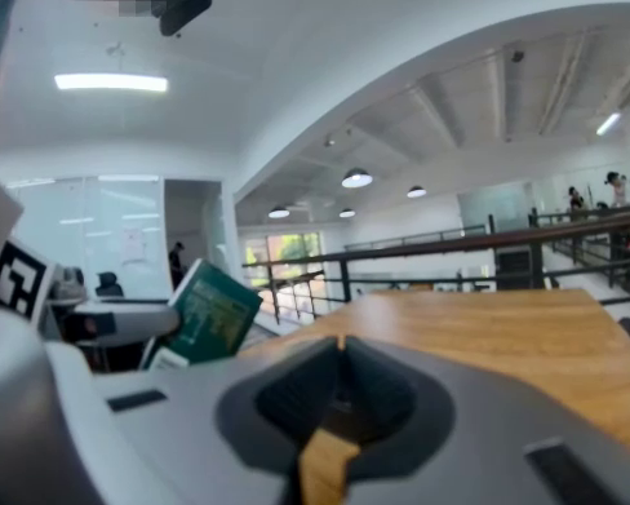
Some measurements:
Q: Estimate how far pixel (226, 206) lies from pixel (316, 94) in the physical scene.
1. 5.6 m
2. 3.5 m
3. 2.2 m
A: 3. 2.2 m
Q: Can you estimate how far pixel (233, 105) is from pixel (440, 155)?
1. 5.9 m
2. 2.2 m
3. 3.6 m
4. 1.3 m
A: 1. 5.9 m
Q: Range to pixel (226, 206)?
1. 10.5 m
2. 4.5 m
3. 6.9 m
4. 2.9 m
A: 4. 2.9 m
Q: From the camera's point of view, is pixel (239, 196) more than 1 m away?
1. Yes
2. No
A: 1. Yes
